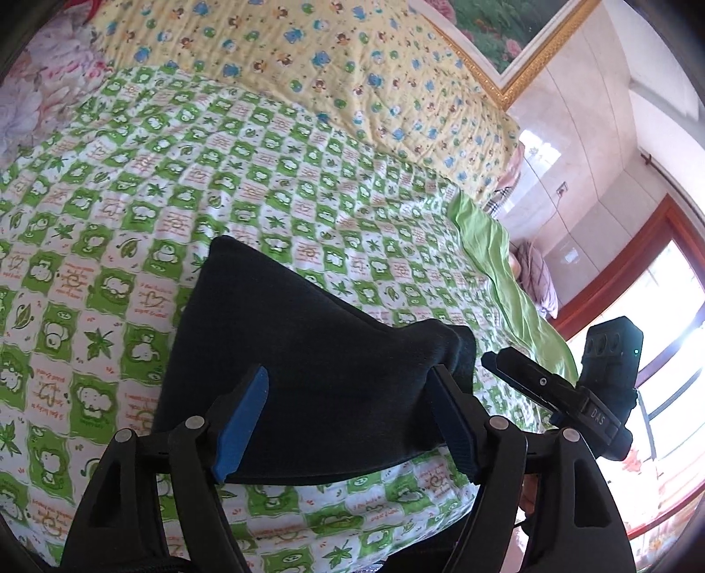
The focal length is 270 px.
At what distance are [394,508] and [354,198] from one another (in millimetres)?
479

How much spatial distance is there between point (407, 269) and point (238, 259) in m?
0.309

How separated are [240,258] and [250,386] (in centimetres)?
11.6

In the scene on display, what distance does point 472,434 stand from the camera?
69mm

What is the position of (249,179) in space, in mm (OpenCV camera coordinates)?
(-139, -167, 347)

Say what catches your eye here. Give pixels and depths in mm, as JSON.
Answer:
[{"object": "green-and-white checked sheet", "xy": [220, 185], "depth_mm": 305}]

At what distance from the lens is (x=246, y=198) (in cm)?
32.7

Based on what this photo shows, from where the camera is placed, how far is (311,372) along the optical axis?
160 millimetres

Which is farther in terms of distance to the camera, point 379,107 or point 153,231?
point 379,107

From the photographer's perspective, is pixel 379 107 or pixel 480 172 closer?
pixel 379 107

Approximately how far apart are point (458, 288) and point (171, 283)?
472mm

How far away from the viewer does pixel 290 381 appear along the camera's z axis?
5.97 inches

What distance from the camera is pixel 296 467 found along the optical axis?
129 millimetres

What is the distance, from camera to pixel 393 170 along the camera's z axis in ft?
1.954

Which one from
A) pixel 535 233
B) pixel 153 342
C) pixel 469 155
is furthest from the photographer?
pixel 535 233

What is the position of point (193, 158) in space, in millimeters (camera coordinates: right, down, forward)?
(-214, -191, 300)

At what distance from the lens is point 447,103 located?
57.9cm

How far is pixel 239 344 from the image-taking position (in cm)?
15.0
